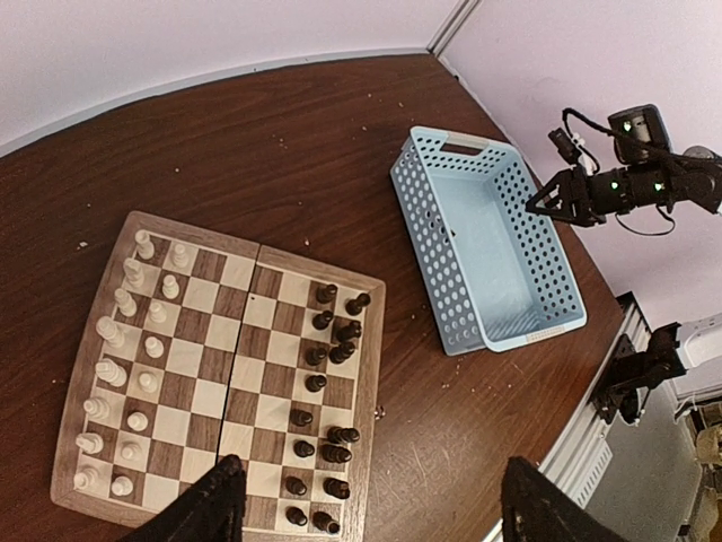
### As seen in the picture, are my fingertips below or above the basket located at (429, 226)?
Below

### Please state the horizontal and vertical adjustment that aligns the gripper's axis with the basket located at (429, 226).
Right by 6.4 centimeters; down by 3.6 centimeters

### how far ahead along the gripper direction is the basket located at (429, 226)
37.1 centimeters

